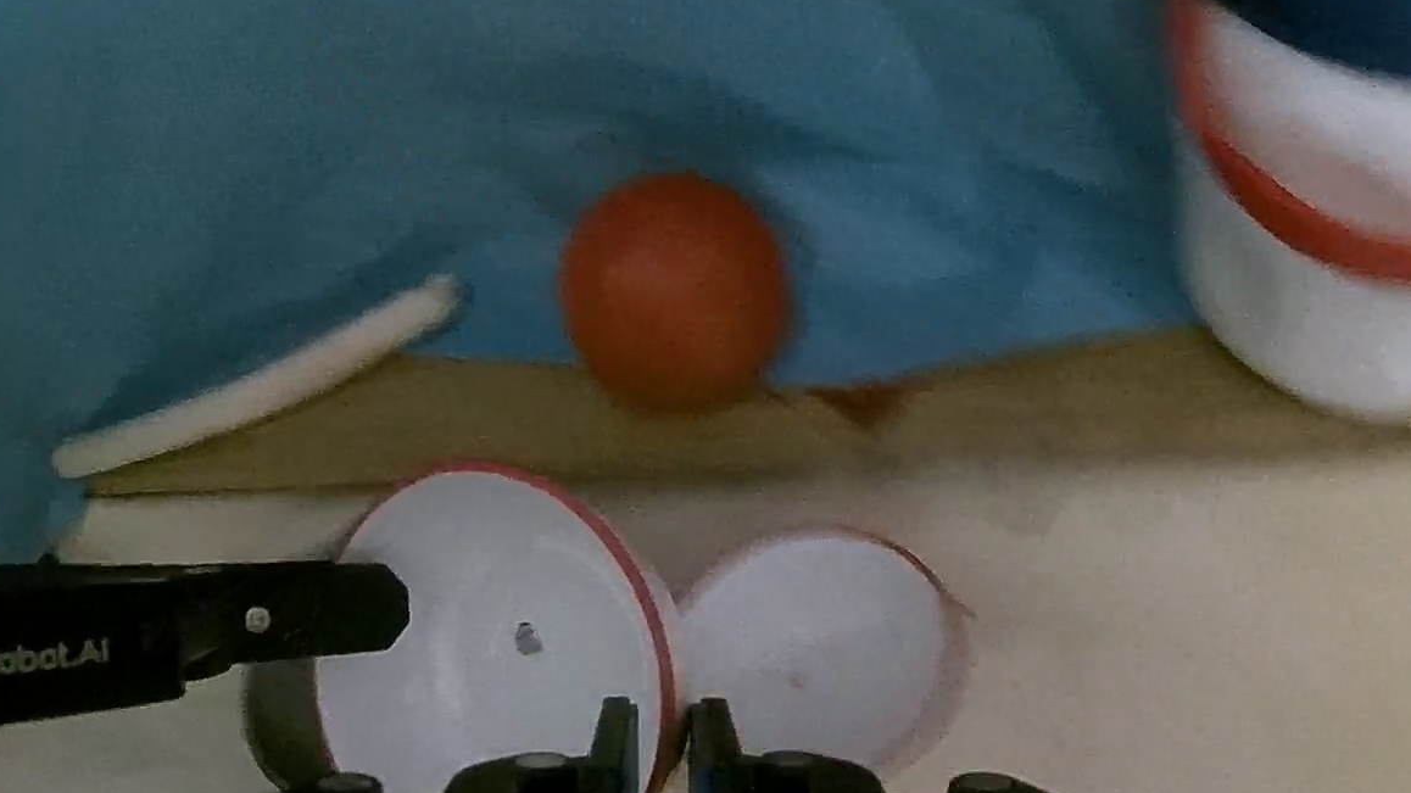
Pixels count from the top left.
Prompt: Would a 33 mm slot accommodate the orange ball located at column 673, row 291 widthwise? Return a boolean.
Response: false

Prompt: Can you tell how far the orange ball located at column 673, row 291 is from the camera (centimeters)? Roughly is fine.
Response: The depth is 24 cm.

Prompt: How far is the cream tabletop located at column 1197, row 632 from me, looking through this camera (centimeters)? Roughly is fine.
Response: About 23 cm from the camera.

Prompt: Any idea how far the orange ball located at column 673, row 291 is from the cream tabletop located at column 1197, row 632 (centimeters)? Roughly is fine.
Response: It's about 18 cm.

